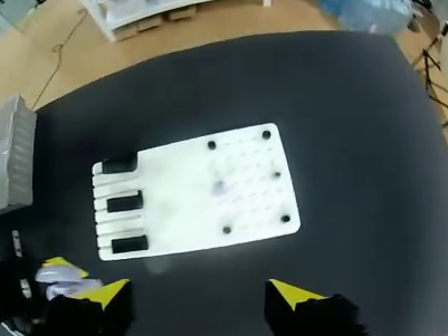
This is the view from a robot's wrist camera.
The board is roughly 6 inches across.
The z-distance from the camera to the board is 13 inches.
